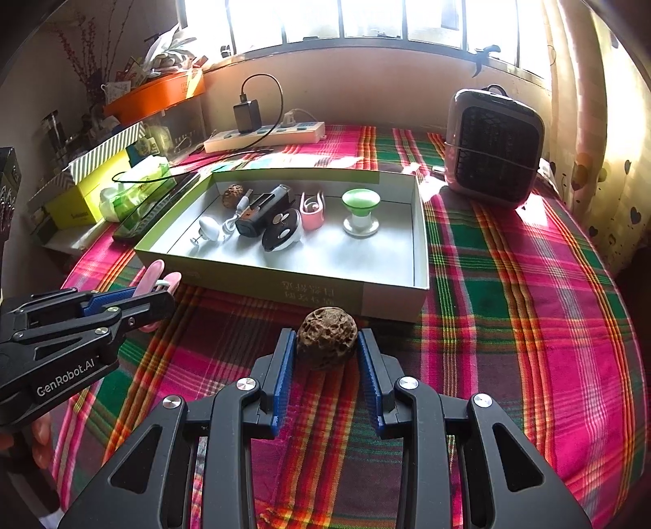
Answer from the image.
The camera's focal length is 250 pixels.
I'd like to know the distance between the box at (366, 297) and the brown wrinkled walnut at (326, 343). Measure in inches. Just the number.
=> 2.1
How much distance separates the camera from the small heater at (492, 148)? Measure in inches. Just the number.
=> 7.8
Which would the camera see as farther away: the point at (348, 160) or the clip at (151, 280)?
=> point at (348, 160)
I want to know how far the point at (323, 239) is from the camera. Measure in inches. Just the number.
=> 8.7
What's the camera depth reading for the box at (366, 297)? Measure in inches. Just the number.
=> 5.8
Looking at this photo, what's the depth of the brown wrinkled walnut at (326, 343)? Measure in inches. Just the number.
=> 4.1
